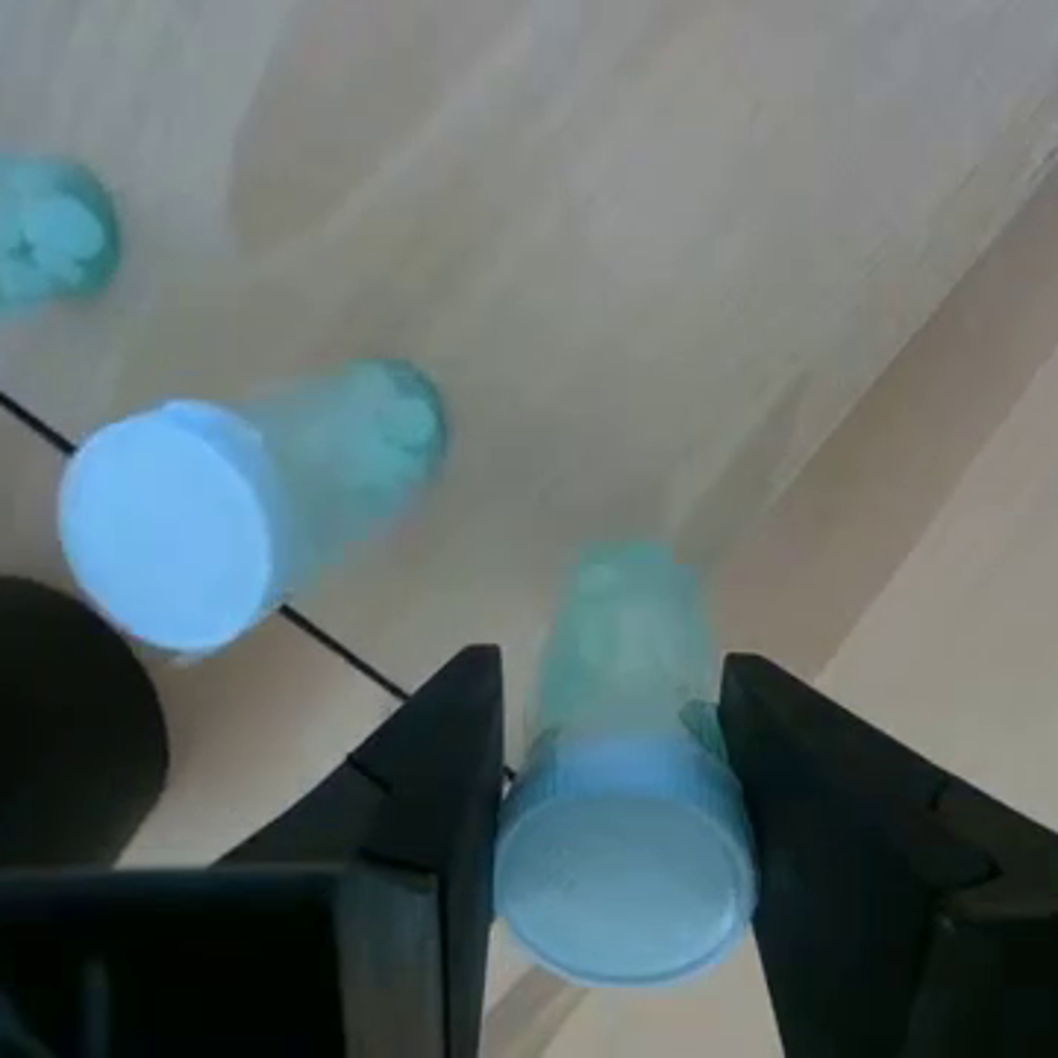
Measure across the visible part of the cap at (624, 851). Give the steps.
Actual size ~ 2.3 cm
Endpoints: (624, 739), (624, 983)
Size in the image = 983 - 739 = 244 px
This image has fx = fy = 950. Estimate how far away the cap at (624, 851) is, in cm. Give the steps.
Distance from the camera = focal length * actual size / size in the image = 950 * 2.3 / 244 = 9.0 cm
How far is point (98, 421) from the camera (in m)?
0.170
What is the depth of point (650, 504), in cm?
15.0
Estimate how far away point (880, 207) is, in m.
0.129
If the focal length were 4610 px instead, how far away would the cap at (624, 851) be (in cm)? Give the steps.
Distance from the camera = focal length * actual size / size in the image = 4610 * 2.3 / 244 = 43.5 cm
